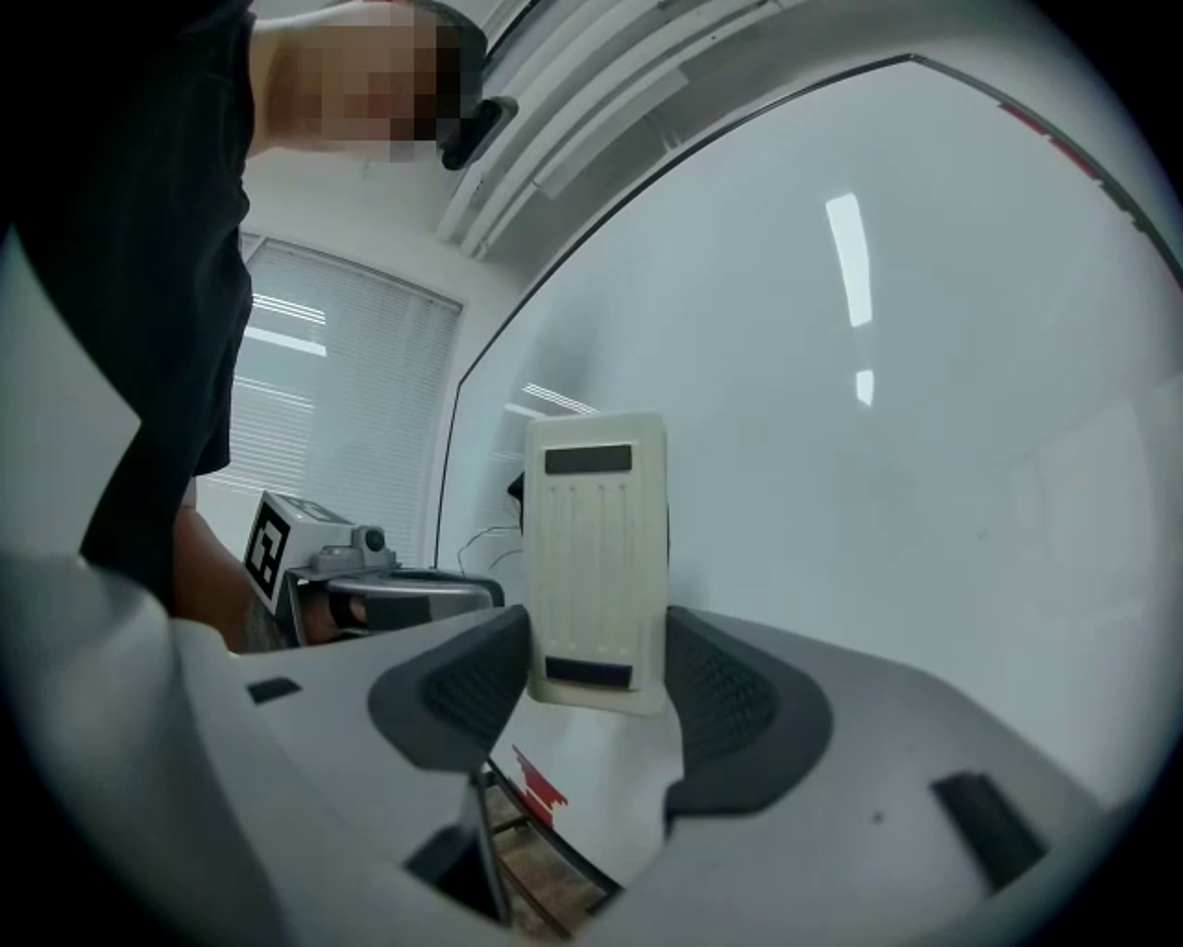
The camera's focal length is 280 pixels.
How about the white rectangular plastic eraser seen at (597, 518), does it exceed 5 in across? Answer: no
